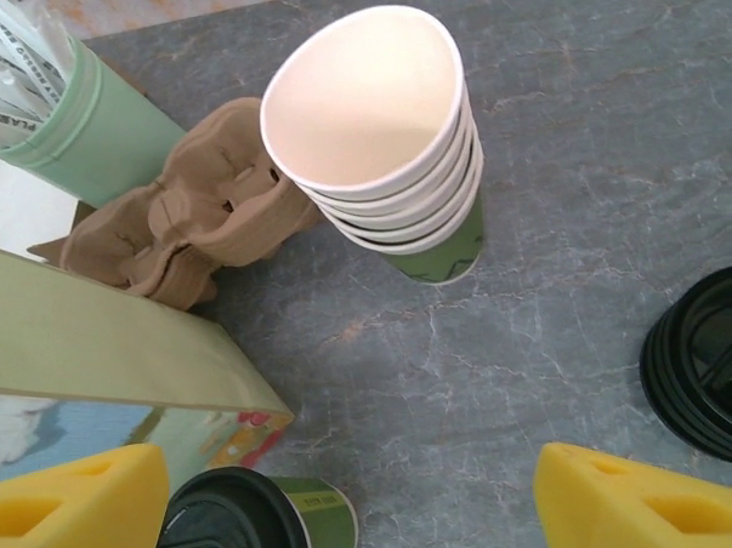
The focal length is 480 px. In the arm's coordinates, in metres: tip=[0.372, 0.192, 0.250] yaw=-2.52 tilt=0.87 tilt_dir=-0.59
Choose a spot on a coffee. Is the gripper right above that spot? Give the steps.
Coffee: at (249, 534)
Where the gripper would land: (495, 459)
Offset right in the picture ≈ -0.094 m
Offset up in the picture ≈ -0.030 m
Picture right, in the arm's axes = (cos(yaw), sin(yaw)) = (cos(-2.52), sin(-2.52)) = (-0.813, -0.582)
Picture up, in the arm's axes = (-sin(yaw), cos(yaw)) = (0.582, -0.813)
Move = offset right * picture right + offset up * picture up = -0.094 * (-0.813, -0.582) + (-0.030) * (0.582, -0.813) = (0.059, 0.079) m
Goal = tip + move = (0.372, 0.192) + (0.059, 0.079) = (0.431, 0.271) m
Distance to move = sqrt(0.059^2 + 0.079^2) = 0.099 m
Lined up (within 0.02 m)? 0.099 >= 0.02, so no
